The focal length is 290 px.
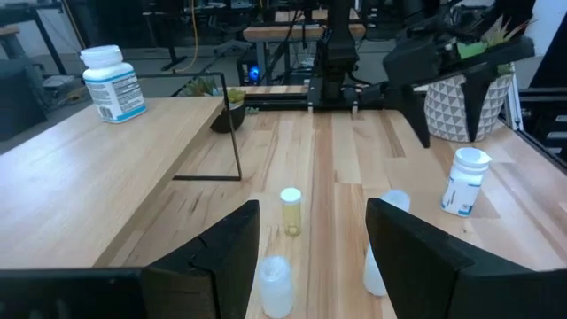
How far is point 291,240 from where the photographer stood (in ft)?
1.220

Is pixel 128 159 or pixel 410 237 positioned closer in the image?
pixel 410 237

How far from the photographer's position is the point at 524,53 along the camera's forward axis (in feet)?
0.873

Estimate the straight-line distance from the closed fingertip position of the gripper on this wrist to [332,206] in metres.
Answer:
0.321

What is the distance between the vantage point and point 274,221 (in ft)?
1.323

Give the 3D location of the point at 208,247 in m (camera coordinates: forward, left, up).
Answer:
(0.067, 0.018, -0.020)

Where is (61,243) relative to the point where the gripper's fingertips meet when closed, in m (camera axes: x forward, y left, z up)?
(0.079, 0.160, -0.034)

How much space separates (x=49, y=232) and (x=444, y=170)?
0.517 m

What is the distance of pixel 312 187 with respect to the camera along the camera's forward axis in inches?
18.25

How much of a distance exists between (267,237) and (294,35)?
77.82 inches

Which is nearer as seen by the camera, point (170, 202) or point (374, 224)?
point (374, 224)

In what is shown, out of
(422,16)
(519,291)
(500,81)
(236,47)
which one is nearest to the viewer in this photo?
(519,291)

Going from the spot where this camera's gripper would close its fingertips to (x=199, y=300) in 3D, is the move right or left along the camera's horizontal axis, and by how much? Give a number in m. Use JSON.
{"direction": "left", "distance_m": 0.026}

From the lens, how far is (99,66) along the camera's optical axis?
32.4 cm

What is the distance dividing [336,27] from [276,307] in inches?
21.61

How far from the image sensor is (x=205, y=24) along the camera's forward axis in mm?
4514

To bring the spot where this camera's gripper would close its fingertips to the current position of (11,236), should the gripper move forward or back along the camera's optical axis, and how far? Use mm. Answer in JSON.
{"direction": "forward", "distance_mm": 87}

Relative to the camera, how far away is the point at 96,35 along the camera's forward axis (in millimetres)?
4537

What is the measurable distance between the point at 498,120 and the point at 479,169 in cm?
36.7

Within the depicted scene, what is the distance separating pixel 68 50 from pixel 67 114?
4.564 feet

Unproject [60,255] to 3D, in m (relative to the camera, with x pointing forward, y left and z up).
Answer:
(0.180, 0.143, -0.059)

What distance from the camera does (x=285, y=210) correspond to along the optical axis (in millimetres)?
354

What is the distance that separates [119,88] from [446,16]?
38.1cm

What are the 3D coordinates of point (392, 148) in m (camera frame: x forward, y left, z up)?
(0.551, -0.205, 0.028)

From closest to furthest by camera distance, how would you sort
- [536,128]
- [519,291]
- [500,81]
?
[519,291] < [500,81] < [536,128]

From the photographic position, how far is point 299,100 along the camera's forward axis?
749 mm

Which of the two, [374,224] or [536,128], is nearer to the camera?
[374,224]
